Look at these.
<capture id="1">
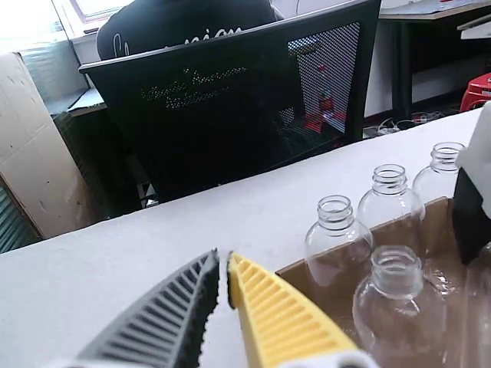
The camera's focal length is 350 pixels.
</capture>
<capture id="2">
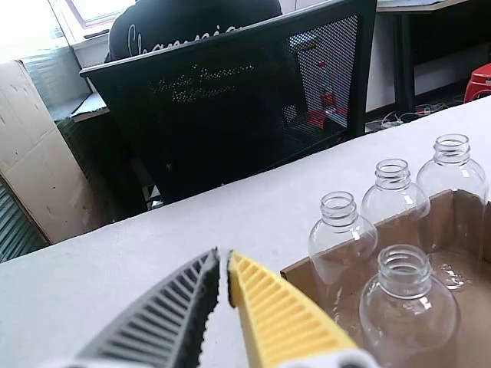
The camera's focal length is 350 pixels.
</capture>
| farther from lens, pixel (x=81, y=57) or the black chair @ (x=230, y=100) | pixel (x=81, y=57) |
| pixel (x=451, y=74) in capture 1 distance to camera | 245 cm |
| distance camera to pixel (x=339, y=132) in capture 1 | 78 cm |
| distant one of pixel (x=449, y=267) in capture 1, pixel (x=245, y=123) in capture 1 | pixel (x=245, y=123) in capture 1 |
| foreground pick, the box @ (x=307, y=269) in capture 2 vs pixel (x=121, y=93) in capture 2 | the box @ (x=307, y=269) in capture 2 |
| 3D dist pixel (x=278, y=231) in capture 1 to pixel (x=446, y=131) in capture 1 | 29 cm |
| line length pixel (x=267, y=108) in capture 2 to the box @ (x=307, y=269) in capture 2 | 49 cm |
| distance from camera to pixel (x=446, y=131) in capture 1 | 49 cm |
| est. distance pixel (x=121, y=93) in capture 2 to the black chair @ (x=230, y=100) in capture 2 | 20 cm |
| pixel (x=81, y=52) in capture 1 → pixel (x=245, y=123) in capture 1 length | 234 cm |
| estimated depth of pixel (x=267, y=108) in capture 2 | 70 cm |
